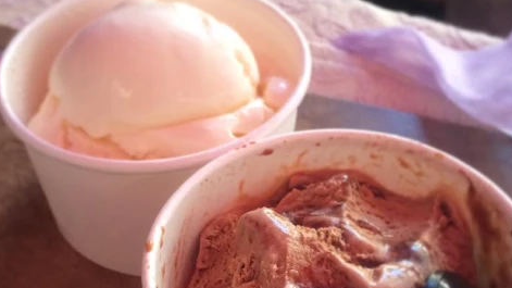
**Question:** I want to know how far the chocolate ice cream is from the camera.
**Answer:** Approx. 27.5 centimeters

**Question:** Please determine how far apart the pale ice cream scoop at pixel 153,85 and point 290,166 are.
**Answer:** Approx. 5.1 centimeters

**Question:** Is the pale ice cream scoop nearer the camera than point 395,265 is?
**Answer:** No

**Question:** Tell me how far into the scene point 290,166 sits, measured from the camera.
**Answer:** Approx. 30.1 centimeters

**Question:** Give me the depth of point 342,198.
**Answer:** Approx. 29.8 centimeters

